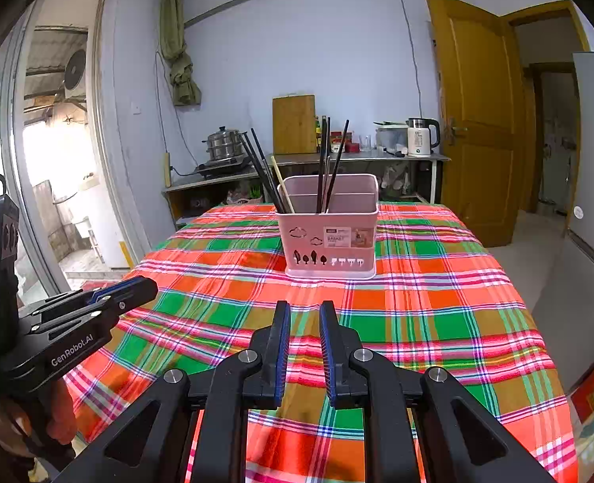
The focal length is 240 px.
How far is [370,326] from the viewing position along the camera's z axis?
28.0 cm

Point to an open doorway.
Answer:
(54, 160)

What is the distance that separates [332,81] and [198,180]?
1180 millimetres

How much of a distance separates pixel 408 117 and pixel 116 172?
2012 mm

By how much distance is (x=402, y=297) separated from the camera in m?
0.31

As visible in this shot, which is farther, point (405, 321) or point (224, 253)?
point (224, 253)

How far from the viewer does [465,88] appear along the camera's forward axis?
1.07 m

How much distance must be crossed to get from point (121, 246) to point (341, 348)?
1.77m

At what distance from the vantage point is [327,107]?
5.220 ft

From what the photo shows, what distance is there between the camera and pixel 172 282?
0.41 meters

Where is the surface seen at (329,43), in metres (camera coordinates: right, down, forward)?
(0.225, -1.468, 1.348)

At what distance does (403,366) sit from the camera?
0.715 ft

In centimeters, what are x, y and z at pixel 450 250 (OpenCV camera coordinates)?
(28.0, 1.5, 38.3)

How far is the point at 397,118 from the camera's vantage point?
61.10 inches

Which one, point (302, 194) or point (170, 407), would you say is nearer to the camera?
point (170, 407)

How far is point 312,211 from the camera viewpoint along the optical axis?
381 millimetres

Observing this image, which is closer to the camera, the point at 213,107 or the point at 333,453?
the point at 333,453

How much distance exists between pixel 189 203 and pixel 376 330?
5.522 ft
